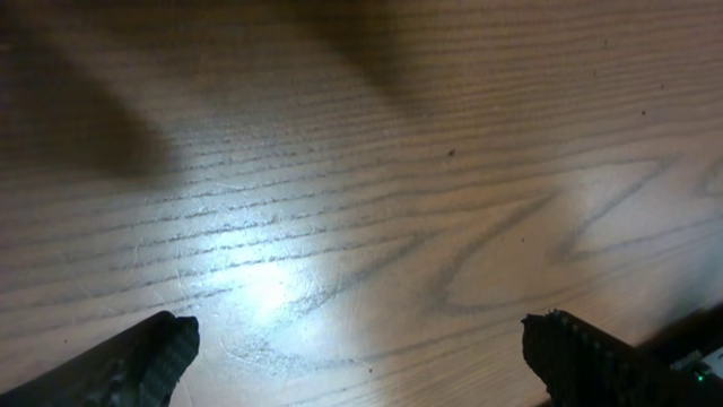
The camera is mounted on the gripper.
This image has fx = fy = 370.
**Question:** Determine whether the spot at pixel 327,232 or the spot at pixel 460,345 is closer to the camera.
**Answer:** The spot at pixel 327,232

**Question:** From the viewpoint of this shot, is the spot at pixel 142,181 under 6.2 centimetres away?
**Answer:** No

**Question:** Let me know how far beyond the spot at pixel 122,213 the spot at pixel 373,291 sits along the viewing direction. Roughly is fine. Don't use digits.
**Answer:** Six centimetres

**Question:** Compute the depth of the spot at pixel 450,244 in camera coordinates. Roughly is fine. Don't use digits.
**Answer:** Nineteen centimetres

